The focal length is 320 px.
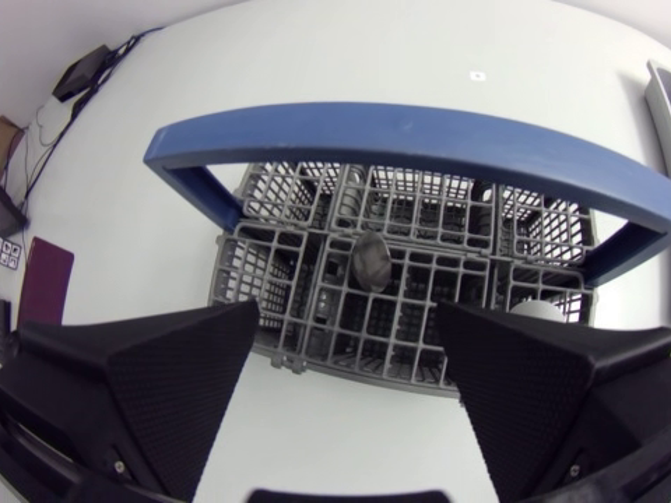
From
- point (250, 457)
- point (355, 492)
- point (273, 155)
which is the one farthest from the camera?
point (250, 457)

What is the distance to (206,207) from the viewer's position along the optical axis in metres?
0.157

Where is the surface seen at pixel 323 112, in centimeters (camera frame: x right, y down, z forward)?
(-0.3, -3.7, 7.9)

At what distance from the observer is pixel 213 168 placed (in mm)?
366

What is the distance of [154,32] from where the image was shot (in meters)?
0.570

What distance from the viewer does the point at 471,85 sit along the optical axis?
12.49 inches

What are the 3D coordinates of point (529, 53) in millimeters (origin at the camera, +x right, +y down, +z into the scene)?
(266, -268, 313)

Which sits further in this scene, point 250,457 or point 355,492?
point 250,457

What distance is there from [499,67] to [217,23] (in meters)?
0.539

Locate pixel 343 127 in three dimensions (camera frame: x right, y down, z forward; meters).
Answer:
(0.002, -0.031, 0.076)

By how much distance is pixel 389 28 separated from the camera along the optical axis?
1.224 ft

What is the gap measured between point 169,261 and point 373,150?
34.5 centimetres

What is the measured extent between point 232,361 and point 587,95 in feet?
1.533

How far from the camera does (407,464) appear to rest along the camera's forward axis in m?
0.232

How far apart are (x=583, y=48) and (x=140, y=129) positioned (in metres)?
0.738

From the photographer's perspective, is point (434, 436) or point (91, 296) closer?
point (434, 436)

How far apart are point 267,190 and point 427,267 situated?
0.107 metres

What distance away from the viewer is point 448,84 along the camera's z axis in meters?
0.324

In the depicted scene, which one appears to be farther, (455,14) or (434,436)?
(455,14)

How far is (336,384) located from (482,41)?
46.1cm

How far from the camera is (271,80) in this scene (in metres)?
0.389

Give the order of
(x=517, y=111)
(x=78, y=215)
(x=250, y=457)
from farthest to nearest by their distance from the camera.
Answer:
(x=78, y=215), (x=517, y=111), (x=250, y=457)

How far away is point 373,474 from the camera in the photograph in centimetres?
23.5
